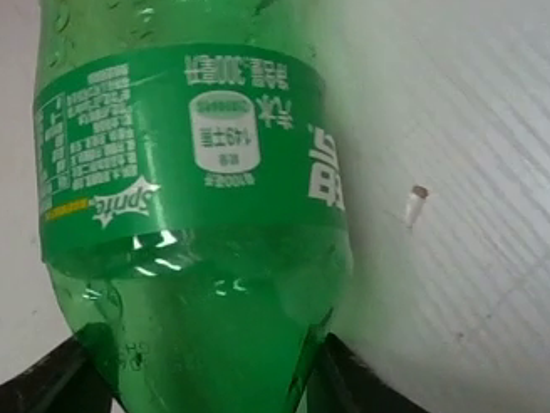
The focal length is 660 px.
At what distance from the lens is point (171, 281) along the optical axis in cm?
11.5

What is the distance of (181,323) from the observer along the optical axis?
0.380 feet

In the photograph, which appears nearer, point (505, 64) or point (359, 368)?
point (359, 368)

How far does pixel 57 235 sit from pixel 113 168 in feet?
0.06

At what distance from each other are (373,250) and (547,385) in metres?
0.05

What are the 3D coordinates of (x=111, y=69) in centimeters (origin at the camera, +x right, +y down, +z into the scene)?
(-3.0, -2.5, 12.1)

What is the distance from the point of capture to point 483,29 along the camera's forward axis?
15.0 centimetres

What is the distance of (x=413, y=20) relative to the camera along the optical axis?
0.16 metres

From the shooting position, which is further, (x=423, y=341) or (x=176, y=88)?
(x=423, y=341)

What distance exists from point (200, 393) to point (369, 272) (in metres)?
0.05

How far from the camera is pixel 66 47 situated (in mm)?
129

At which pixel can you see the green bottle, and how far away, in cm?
(180, 113), 11.8 cm

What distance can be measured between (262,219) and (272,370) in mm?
29

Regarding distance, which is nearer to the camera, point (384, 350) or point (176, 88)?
point (176, 88)

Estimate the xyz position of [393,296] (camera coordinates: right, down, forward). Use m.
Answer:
(0.026, 0.020, 0.147)

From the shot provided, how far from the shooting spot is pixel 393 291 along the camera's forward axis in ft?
0.48

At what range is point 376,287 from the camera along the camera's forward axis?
0.487ft

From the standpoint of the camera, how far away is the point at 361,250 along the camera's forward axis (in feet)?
0.50
